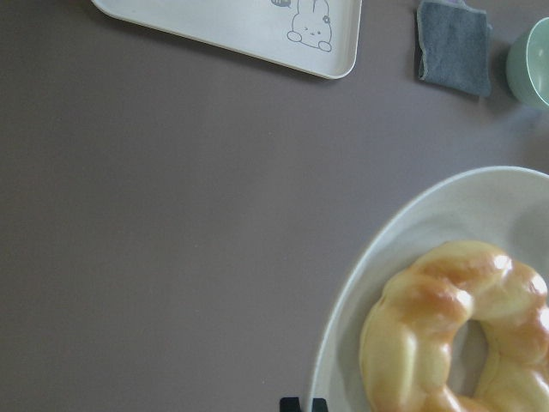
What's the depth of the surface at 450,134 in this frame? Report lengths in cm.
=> That's 56.3 cm.
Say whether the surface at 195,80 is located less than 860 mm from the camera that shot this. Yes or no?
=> yes
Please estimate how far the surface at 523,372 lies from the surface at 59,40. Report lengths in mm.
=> Approximately 442 mm.
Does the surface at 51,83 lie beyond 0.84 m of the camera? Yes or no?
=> no
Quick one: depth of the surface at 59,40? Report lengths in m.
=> Approximately 0.377 m.
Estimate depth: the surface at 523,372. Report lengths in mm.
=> Looks like 186 mm.
